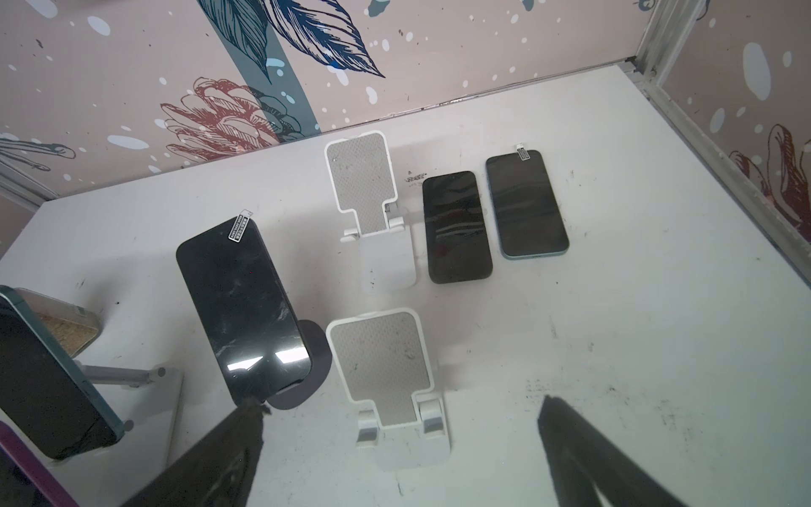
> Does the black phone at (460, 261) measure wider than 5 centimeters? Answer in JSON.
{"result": true}
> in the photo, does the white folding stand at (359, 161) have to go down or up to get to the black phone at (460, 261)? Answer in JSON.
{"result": "down"}
